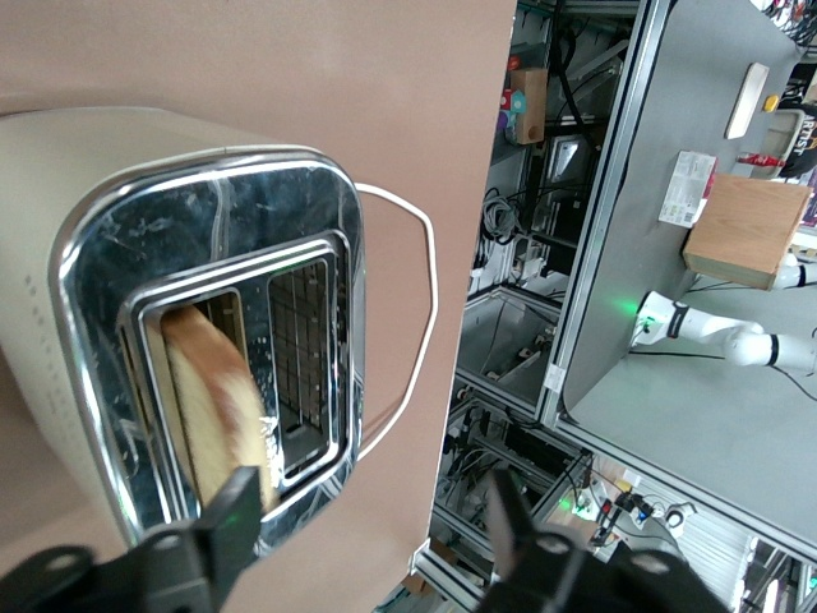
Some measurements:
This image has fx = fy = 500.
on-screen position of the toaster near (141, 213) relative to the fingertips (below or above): above
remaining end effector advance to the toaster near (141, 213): 3 cm
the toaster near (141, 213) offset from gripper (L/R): left: 9 cm
